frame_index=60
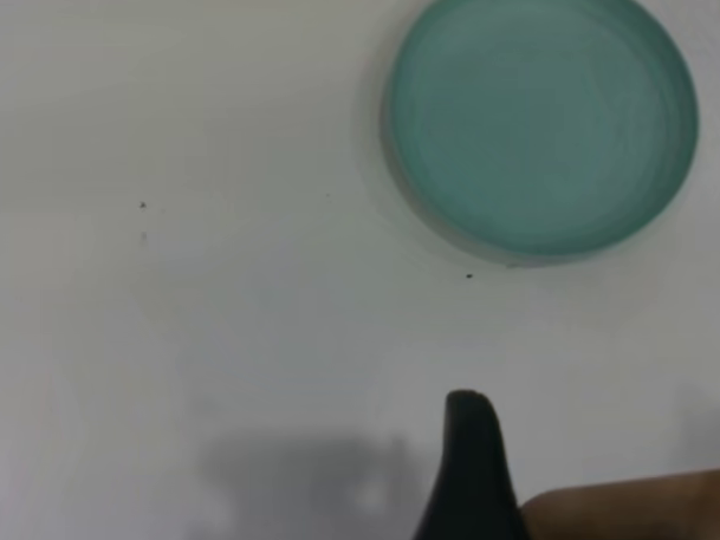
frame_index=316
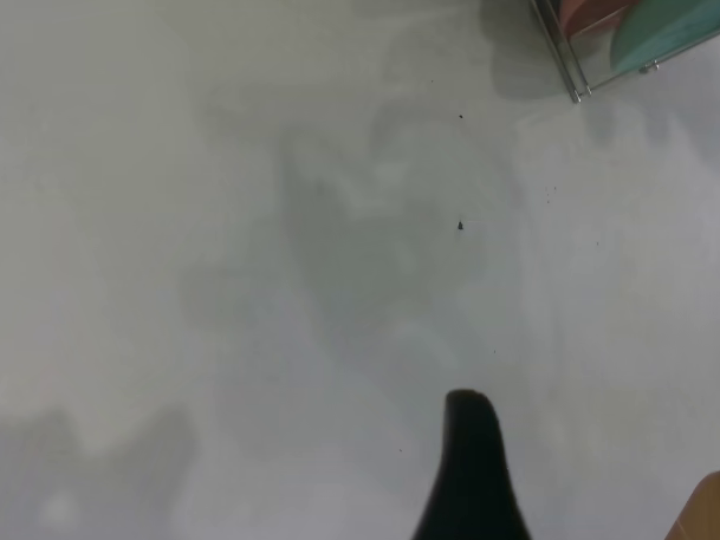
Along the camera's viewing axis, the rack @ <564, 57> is 47.4cm out.
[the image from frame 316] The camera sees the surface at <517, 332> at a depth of 40.4cm.
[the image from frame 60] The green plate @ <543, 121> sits 48.4cm from the camera.
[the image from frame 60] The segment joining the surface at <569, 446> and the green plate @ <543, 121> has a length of 21.1cm.
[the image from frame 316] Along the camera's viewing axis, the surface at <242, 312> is 31.9cm out.
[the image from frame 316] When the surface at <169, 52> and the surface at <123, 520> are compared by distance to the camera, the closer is the surface at <123, 520>.
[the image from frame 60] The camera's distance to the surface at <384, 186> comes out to 47.3cm.
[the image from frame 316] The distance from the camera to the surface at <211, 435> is 30.1cm.
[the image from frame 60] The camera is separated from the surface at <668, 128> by 48.4cm.
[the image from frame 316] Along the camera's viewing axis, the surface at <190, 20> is 33.5cm out.
